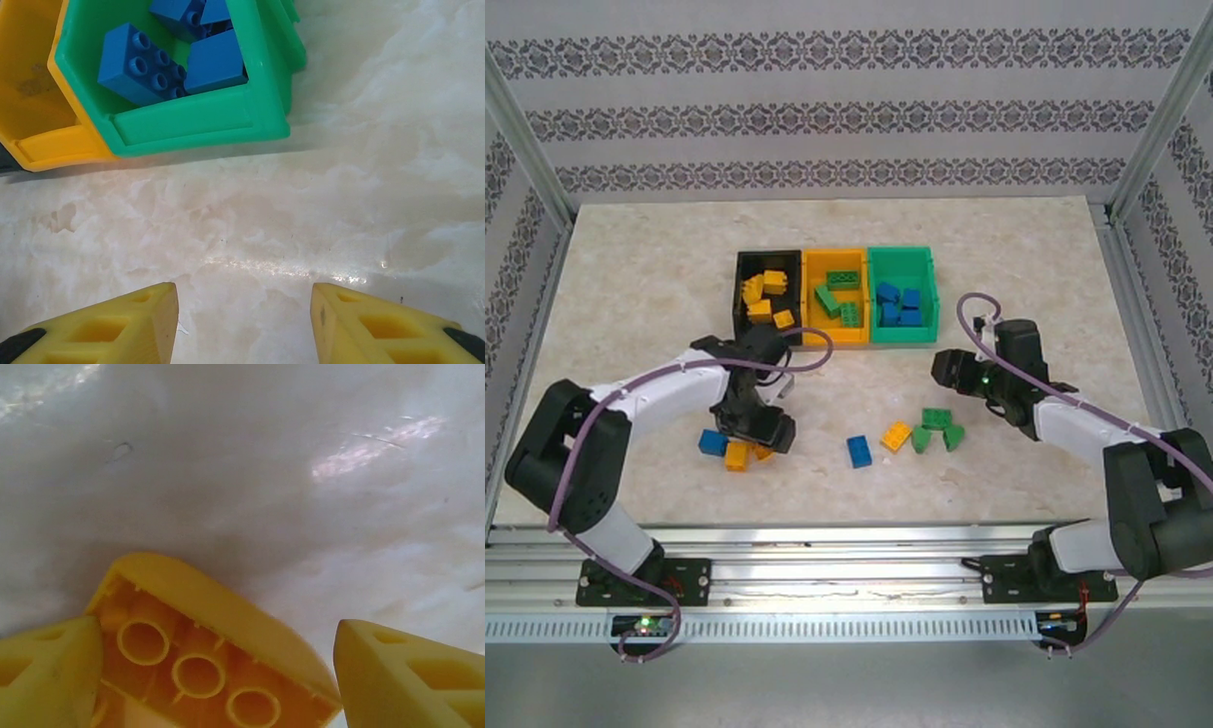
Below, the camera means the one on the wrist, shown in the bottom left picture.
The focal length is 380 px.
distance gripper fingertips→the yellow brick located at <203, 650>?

approximately 0.2 inches

